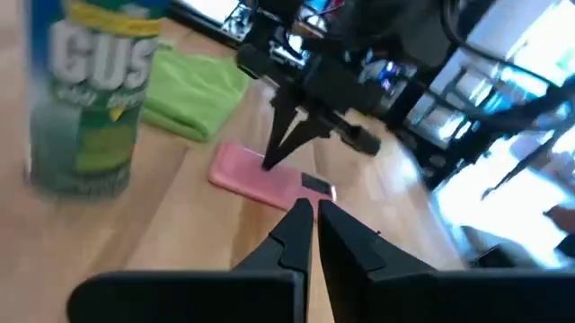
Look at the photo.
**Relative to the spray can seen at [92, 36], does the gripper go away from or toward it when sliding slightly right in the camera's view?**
Away from

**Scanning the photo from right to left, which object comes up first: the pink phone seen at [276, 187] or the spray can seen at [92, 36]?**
The pink phone

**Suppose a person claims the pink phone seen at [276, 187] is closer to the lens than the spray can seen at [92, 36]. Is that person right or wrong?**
Wrong

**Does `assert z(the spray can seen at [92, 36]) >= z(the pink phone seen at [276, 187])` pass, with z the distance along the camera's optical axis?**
No

